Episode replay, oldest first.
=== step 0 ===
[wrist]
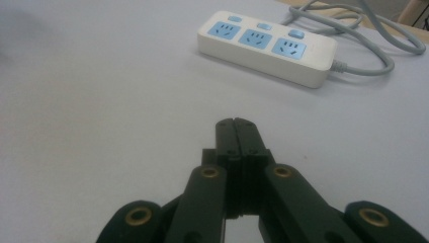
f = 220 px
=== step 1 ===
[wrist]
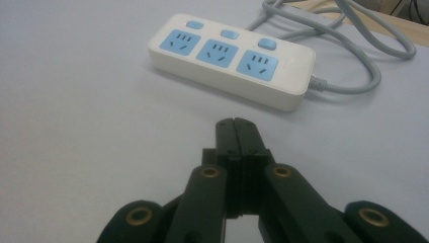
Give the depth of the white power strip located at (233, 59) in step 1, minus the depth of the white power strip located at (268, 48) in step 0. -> -0.041 m.
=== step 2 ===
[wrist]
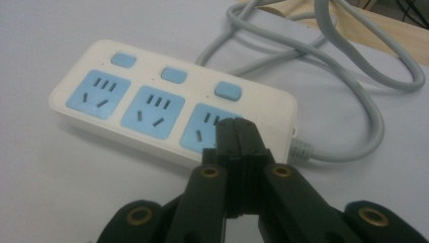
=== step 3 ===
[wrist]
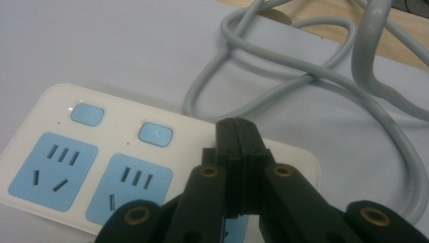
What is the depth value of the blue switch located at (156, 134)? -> 0.122 m.
